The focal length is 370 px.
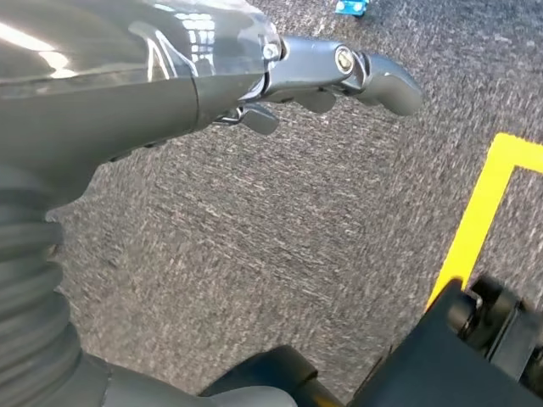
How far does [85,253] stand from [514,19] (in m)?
0.891

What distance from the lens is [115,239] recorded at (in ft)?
2.472

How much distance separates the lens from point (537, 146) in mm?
499

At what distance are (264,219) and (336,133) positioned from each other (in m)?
0.193

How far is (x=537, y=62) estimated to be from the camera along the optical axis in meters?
0.522

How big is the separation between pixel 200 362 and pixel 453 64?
0.647 metres

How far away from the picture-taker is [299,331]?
576 millimetres

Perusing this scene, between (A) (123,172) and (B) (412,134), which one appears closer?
(B) (412,134)

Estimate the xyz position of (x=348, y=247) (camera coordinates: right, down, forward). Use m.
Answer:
(0.122, 0.069, 0.575)

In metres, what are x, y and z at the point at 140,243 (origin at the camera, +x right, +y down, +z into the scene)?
(-0.252, 0.078, 0.728)

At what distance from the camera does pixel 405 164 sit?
0.567 metres

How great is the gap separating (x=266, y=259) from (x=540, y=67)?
1.716 feet

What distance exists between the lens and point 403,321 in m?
0.520

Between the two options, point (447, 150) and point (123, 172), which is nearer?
point (447, 150)

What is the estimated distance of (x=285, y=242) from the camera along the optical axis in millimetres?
617

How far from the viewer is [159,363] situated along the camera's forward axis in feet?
2.154

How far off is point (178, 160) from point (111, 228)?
0.642 feet

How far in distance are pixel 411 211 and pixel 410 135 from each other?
12.5 centimetres

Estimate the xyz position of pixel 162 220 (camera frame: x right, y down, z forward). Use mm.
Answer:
(-208, 33, 721)

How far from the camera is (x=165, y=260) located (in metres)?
0.699
